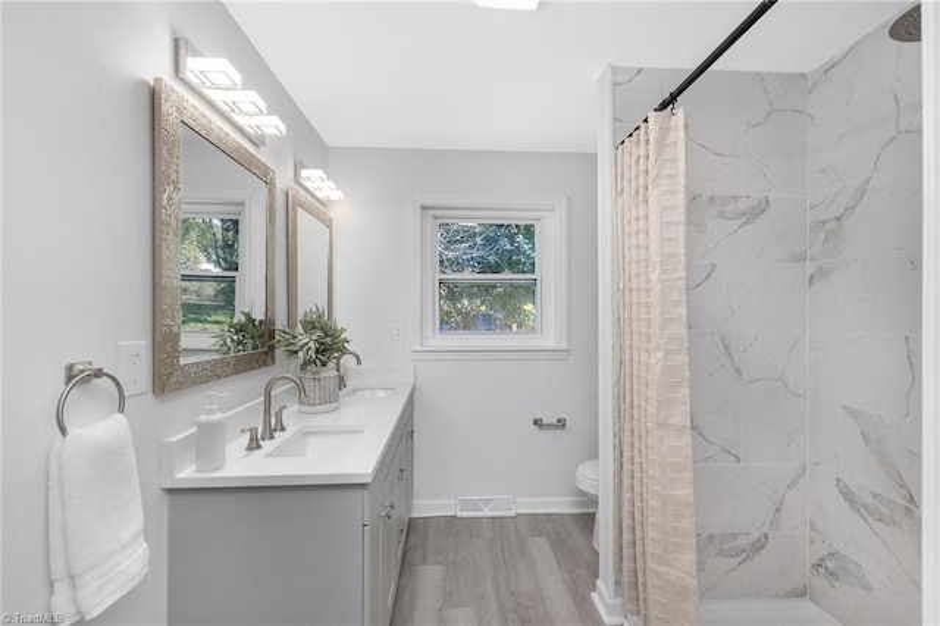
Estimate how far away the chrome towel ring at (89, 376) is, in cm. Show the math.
Edges: (55, 414), (123, 387)
Real span ≈ 15.5 cm
Span in the image = √((123 - 55)² + (414 - 387)²) = 73 px
Focal length ≈ 410 px
Distance from the camera = focal length · real span / span in the image = 410 · 15.5 / 73 = 87.1 cm
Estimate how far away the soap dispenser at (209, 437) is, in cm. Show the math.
Edges: (211, 392), (210, 472)
Real span ≈ 23.3 cm
Span in the image = √((211 - 210)² + (472 - 392)²) = 80 px
Distance from the camera = focal length · real span / span in the image = 410 · 23.3 / 80 = 119.4 cm
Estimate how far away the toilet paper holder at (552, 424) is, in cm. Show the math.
Edges: (532, 422), (567, 422)
Real span ≈ 23.1 cm
Span in the image = 567 - 532 = 35 px
Distance from the camera = focal length · real span / span in the image = 410 · 23.1 / 35 = 270.6 cm
